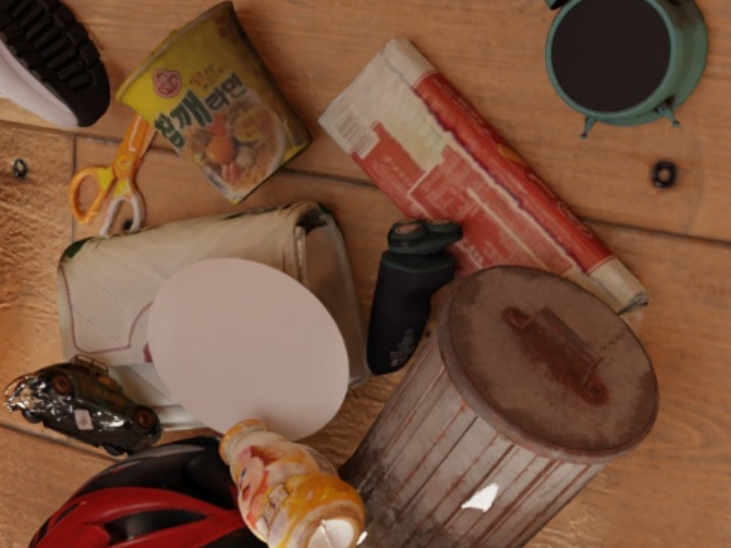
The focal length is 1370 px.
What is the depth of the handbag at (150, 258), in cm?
94.4
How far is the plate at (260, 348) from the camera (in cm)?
86.7
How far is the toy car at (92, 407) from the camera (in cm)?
92.6
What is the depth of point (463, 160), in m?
0.84
